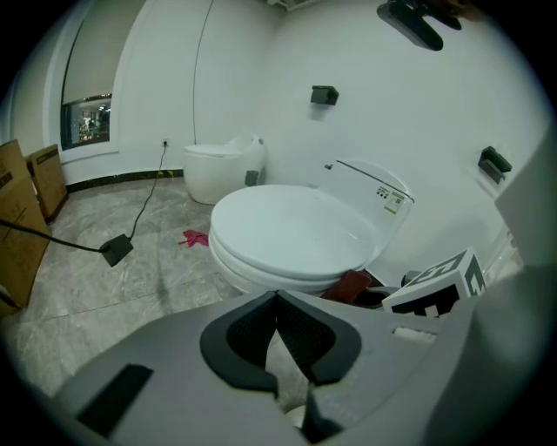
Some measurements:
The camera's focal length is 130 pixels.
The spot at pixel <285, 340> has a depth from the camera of 0.087 m.
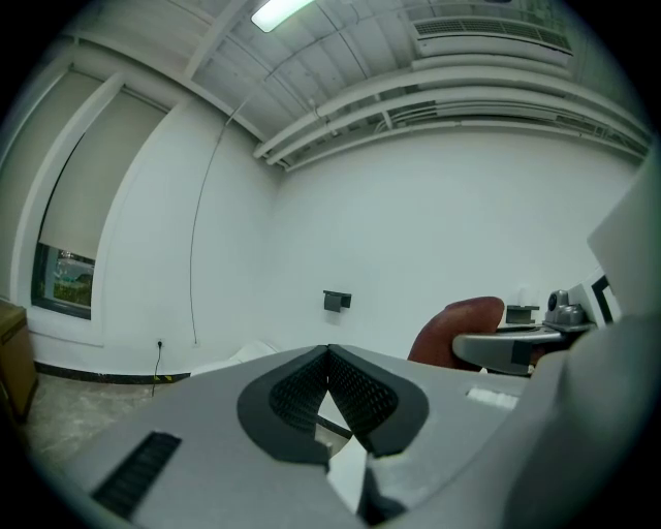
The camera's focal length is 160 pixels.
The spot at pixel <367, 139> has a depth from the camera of 1.258 m.
